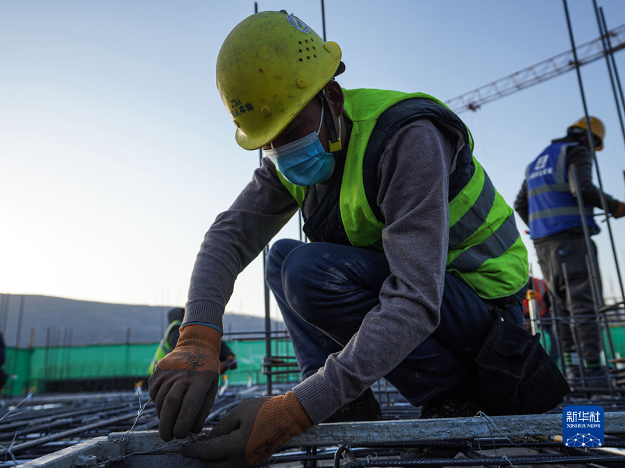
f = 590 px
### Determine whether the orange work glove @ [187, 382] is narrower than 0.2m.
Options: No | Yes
Yes

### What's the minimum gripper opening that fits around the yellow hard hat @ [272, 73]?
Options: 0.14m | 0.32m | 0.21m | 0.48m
0.21m

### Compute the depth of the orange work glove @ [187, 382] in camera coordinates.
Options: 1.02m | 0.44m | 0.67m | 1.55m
1.02m

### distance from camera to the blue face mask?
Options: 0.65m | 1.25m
1.25m

